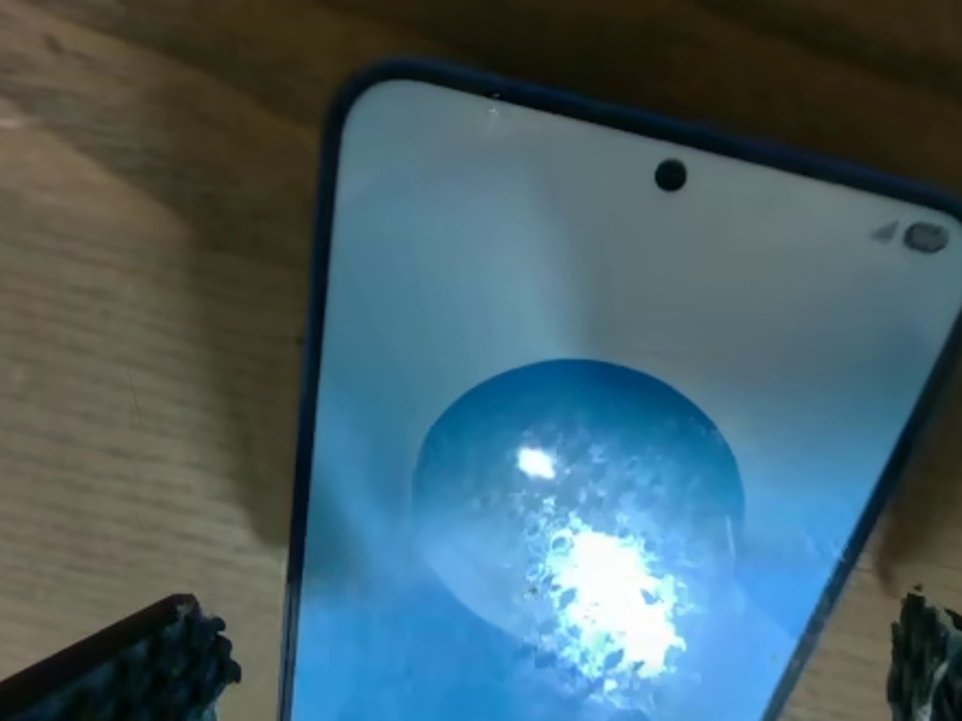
Operator: Would the tool's pointing direction hit within 2 in of the phone at (601, 439)? Yes or no?
Robot: Yes.
Operator: How far ahead of the fingertips, along the gripper's axis, is the phone at (601, 439)? Reply in plain English.
Robot: The axial distance from the jaws to the phone at (601, 439) is 0.3 in.
